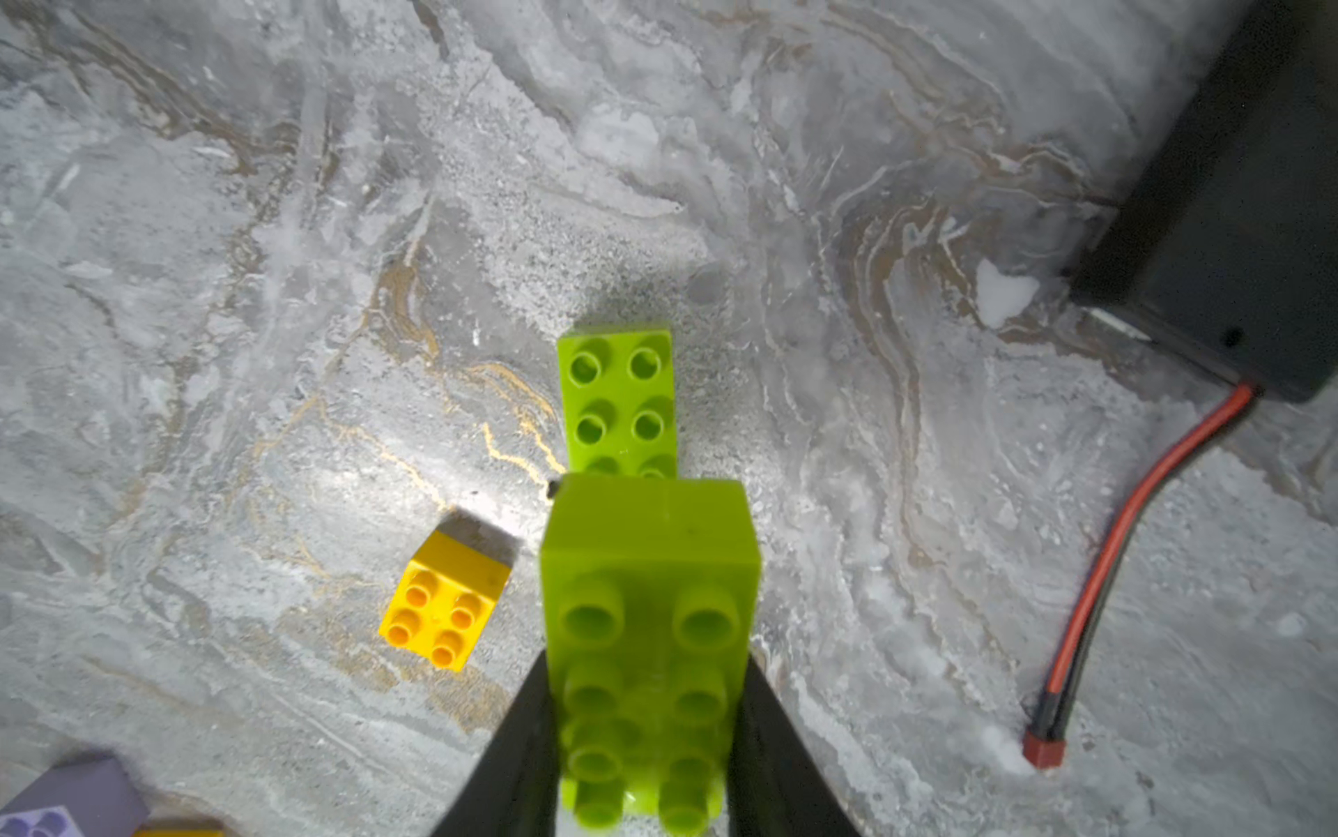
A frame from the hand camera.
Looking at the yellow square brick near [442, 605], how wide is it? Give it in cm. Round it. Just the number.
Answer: 3
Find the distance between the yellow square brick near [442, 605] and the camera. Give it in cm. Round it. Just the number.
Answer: 16
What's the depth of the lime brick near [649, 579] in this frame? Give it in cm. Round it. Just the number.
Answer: 7
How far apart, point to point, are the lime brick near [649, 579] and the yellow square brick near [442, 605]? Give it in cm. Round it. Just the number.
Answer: 12
